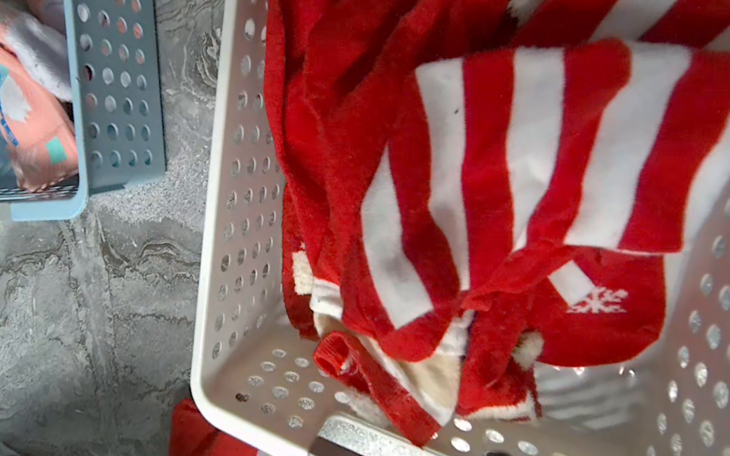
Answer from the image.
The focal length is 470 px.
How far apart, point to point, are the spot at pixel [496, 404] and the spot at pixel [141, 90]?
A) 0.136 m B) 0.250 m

B)

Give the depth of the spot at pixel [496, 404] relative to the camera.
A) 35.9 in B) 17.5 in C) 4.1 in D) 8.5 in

D)

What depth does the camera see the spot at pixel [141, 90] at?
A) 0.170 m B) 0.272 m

B)

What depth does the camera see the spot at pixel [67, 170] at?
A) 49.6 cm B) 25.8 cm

B)

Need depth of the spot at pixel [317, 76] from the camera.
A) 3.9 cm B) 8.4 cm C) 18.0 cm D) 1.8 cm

C)

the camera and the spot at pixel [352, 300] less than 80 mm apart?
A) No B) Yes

A)

